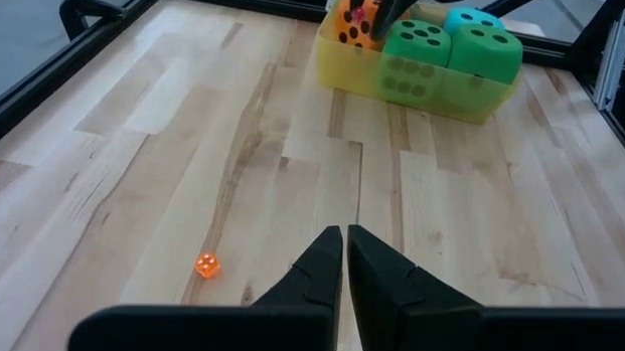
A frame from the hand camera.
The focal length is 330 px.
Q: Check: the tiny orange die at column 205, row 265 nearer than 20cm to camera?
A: No
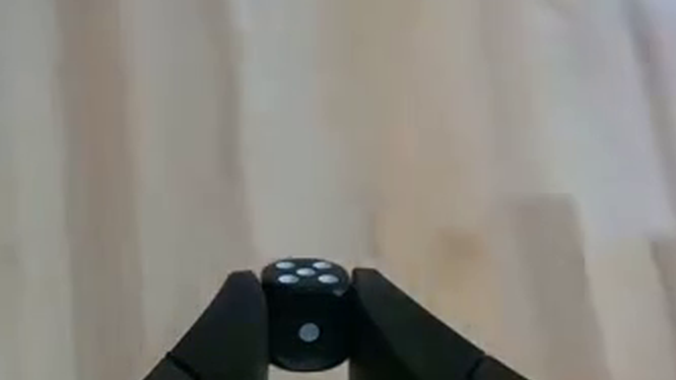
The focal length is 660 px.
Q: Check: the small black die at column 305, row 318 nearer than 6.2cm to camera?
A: No
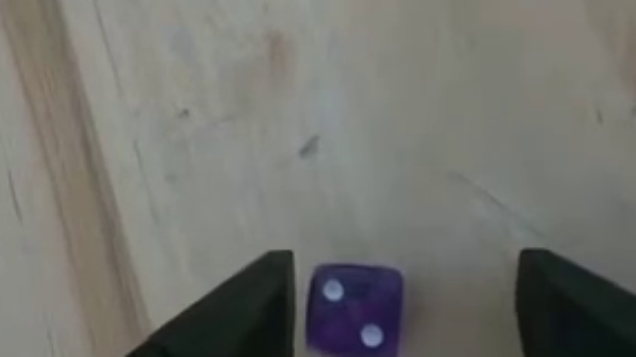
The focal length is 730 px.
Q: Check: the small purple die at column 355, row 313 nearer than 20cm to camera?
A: Yes
